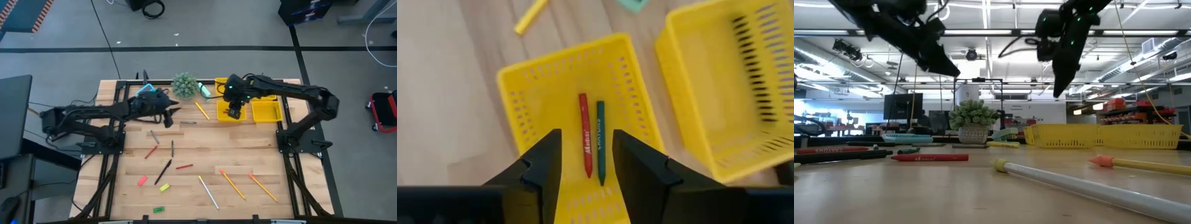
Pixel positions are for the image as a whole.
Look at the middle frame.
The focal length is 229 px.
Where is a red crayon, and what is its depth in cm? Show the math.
Pixel: (585, 143)
Opposite edges: (583, 93), (589, 177)
Apparent size = √((589 - 583)² + (177 - 93)²) = 84 px
Physical size ≈ 8.6 cm
Distance = focal length · physical size / apparent size = 229 · 8.6 / 84 = 23.4 cm
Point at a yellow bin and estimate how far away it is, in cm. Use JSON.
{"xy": [536, 90], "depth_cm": 23.4}
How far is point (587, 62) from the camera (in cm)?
22.5
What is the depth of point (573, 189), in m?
0.235
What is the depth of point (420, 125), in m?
0.229
